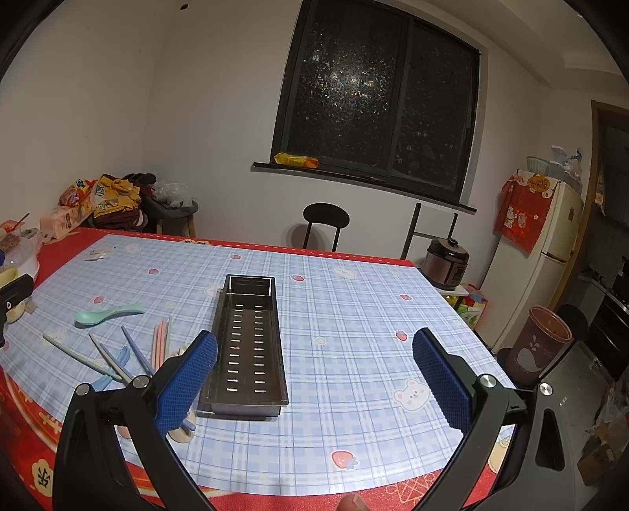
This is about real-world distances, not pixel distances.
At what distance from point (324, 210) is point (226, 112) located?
0.810 m

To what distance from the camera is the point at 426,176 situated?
1528 millimetres

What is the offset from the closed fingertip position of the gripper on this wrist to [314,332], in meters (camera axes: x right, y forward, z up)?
(0.002, 0.282, -0.088)

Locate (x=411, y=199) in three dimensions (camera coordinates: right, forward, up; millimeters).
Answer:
(638, 1448, 402)

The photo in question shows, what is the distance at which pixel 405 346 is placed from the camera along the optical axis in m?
0.402

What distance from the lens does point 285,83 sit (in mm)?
1124

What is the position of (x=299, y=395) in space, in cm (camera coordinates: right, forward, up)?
(-1.8, 28.6, -17.8)

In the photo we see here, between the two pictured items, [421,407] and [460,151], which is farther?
[460,151]

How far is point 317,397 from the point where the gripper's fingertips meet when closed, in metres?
0.215

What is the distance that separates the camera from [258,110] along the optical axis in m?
1.144

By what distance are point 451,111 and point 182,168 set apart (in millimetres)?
1867

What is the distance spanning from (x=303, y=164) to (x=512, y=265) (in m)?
1.604

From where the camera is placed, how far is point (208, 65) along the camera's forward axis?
96.7cm

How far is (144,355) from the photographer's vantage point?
28.0 cm

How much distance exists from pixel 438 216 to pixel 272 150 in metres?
1.177

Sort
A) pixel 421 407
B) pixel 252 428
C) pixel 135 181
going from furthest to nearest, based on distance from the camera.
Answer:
pixel 135 181
pixel 421 407
pixel 252 428

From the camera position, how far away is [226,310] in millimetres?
405

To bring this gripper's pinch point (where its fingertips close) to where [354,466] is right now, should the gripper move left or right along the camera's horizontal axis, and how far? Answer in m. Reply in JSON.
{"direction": "right", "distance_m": 0.046}

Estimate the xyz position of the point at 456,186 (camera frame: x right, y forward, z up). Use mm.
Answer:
(1101, 1562, 571)

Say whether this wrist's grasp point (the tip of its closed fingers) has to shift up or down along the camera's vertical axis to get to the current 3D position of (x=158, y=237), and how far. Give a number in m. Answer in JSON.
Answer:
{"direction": "up", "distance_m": 0.113}

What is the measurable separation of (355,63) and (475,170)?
3.688ft

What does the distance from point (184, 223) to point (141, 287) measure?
0.956 metres

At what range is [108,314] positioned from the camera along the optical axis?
11.93 inches

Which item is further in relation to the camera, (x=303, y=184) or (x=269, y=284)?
(x=303, y=184)

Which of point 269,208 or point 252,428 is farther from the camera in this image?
point 269,208

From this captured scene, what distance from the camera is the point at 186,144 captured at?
3.804ft

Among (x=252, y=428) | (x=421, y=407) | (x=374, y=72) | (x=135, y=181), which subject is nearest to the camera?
(x=252, y=428)
